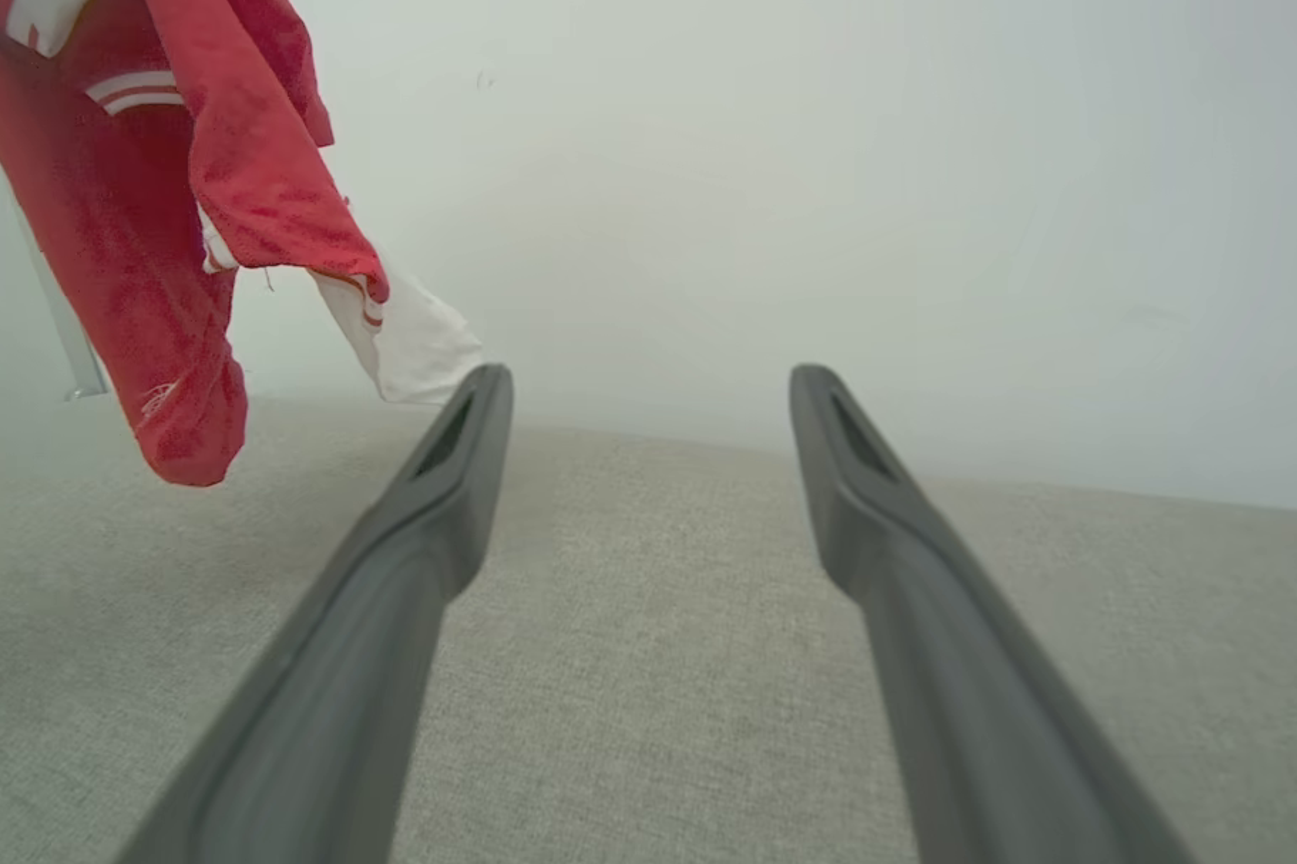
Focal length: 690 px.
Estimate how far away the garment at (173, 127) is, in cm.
26.7
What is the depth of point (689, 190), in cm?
60.0
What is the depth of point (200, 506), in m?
0.41
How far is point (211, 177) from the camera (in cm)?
25.3
